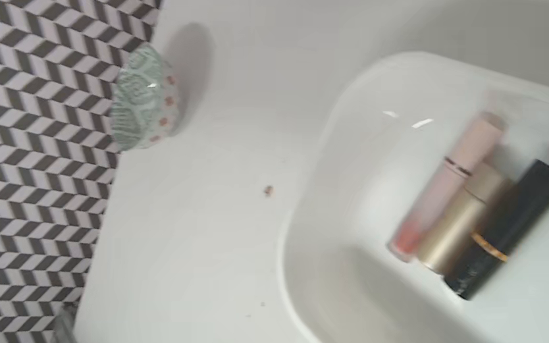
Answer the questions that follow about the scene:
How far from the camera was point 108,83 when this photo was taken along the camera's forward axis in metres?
0.63

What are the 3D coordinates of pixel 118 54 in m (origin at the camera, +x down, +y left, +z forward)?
(-0.162, 0.233, 0.629)

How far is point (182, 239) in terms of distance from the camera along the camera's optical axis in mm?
467

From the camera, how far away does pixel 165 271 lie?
1.571ft

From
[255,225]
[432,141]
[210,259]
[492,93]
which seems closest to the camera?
[492,93]

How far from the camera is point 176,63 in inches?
21.18

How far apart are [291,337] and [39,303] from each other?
19.36 inches

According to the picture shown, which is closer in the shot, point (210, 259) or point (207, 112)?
point (210, 259)

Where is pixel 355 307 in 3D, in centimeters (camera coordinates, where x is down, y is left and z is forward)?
(8.4, -5.2, 30.4)

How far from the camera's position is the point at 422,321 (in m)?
0.28

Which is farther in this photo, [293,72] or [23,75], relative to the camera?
[23,75]

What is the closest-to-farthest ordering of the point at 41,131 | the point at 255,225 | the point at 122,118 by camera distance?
the point at 255,225 → the point at 122,118 → the point at 41,131

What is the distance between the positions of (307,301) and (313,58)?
0.641 feet

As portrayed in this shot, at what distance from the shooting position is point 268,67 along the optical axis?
42.2 centimetres

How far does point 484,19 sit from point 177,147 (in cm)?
32.8

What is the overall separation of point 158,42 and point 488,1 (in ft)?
1.34

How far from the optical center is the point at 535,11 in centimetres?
27.4

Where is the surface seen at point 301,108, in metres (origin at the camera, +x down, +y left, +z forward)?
(-0.051, -0.021, 0.384)

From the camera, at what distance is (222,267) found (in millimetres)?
417

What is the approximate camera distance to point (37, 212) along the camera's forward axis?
0.61m

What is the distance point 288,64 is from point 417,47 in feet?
0.40

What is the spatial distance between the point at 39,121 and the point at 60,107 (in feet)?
0.11
